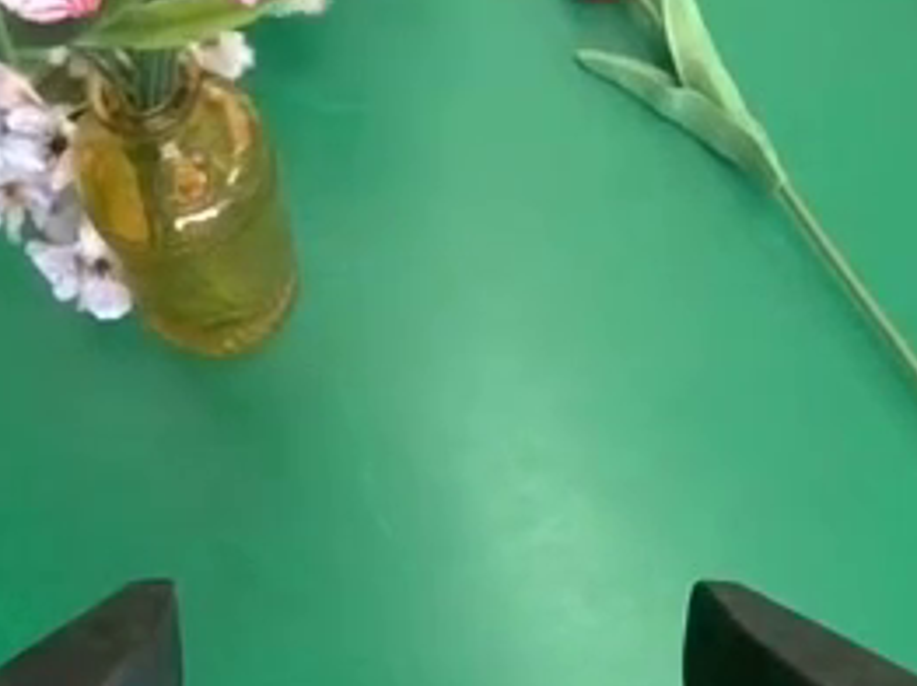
Of the two sideways gaps around the stem at pixel <796, 208>, is the gap to the left border the smaller one? Answer: No.
Pushed sideways the short way to the frame's border, which border does the yellow vase at pixel <173, 159> hit, left or right? Answer: Left.
To pan the camera from the yellow vase at pixel <173, 159> toward the stem at pixel <796, 208>, which way should it not turn, right or left? Answer: Left.
